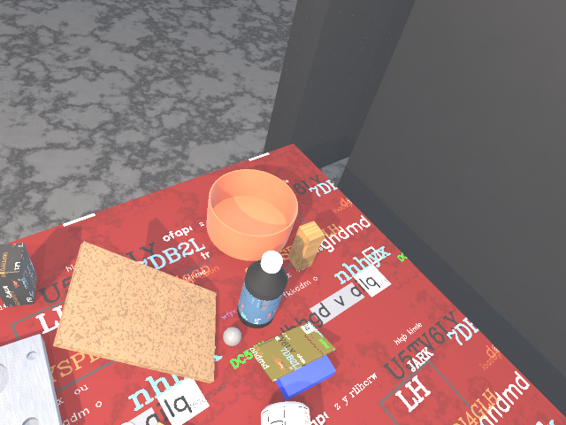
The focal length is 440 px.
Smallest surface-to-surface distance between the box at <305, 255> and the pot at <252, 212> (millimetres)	18
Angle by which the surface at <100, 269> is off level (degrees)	33
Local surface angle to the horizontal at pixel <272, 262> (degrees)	1
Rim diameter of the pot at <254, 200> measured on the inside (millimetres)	157
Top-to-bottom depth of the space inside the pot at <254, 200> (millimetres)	71
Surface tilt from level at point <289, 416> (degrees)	4
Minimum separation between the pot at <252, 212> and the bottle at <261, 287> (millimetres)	67
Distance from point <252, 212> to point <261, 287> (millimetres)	262
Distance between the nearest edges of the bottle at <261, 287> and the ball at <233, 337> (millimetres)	21
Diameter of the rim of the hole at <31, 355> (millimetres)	12
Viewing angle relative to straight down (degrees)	43
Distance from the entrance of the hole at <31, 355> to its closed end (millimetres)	5
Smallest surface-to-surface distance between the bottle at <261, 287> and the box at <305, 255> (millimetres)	82
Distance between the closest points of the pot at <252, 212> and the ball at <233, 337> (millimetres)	139
